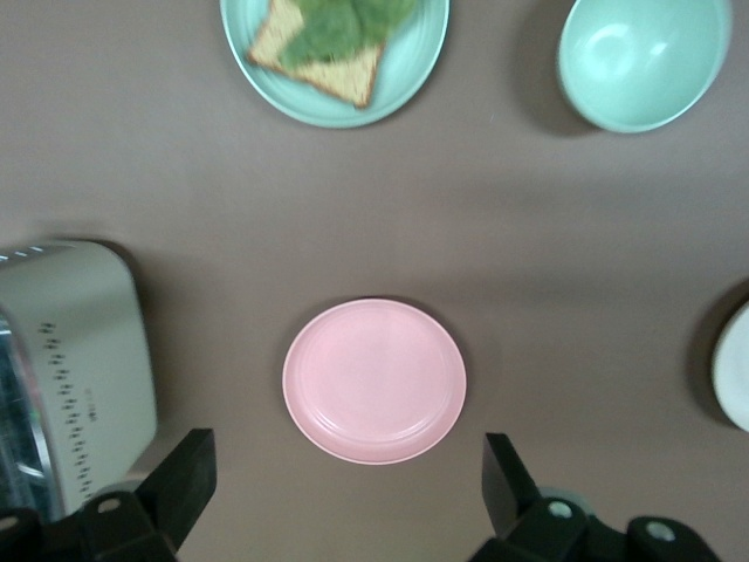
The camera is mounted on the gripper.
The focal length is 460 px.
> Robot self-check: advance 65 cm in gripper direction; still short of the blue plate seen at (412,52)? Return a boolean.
false
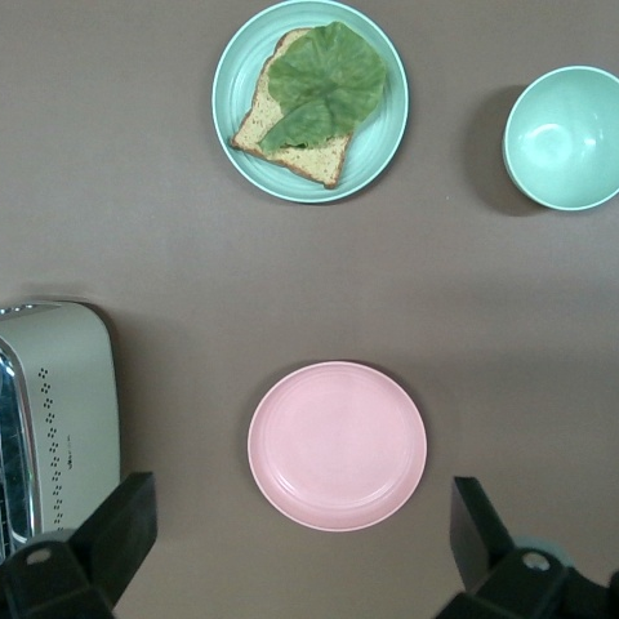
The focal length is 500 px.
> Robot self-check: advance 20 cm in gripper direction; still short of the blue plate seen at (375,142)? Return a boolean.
true
